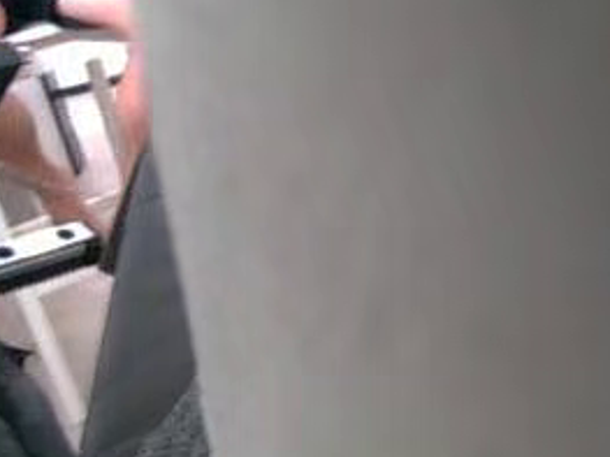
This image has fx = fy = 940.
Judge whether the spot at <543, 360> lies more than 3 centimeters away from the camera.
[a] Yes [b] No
a

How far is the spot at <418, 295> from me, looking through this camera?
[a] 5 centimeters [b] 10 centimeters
a

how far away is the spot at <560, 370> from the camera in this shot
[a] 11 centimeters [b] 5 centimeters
b

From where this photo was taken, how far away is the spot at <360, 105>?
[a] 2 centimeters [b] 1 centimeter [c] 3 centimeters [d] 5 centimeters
d

